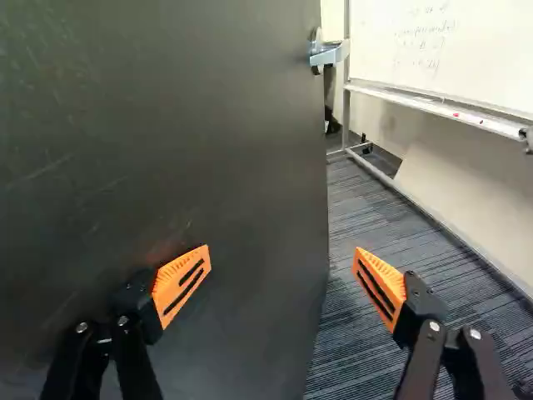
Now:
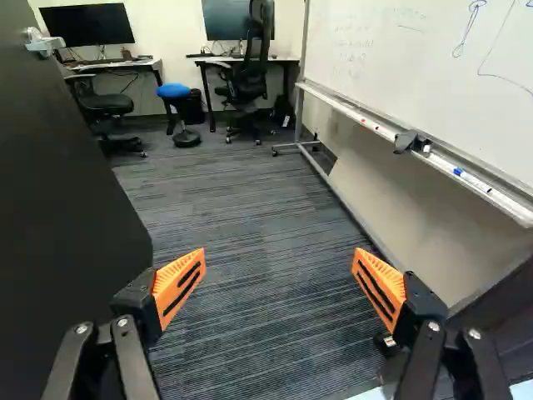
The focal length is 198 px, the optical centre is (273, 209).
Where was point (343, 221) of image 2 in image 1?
[429, 233]
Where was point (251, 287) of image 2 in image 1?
[340, 328]
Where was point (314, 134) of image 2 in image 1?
[361, 135]
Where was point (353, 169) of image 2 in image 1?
[431, 172]
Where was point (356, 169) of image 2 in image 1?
[437, 170]
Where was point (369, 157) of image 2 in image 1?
[457, 156]
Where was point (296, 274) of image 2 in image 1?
hidden
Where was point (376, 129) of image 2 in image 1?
[481, 124]
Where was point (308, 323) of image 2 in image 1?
hidden
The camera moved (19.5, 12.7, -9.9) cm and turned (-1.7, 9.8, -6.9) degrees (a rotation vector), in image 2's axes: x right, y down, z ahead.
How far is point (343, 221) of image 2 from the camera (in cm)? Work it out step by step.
Same point in image 1: (429, 233)
Lens distortion: small
Corrected for the turn = (429, 233) rotated by (1.7, -9.8, 6.9) degrees = (377, 239)
Shift in x = 377 - 343 = 34 px
Pixels from centre = 377 - 273 = 104 px
Depth = (focal length * move right - pixels from centre * move ahead) / shift = (198 * 19.5 - 104 * (-9.9)) / 34 = (3861 - (-1029.6)) / 34 = 4890.6 / 34 = 143.8 cm
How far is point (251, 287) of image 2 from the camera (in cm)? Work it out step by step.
Same point in image 1: (340, 328)
Lens distortion: small
Corrected for the turn = (340, 328) rotated by (1.7, -9.8, 6.9) degrees = (290, 321)
Shift in x = 290 - 251 = 39 px
Pixels from centre = 290 - 273 = 17 px
Depth = (focal length * move right - pixels from centre * move ahead) / shift = (198 * 19.5 - 17 * (-9.9)) / 39 = (3861 - (-168.3)) / 39 = 4029.3 / 39 = 103.3 cm
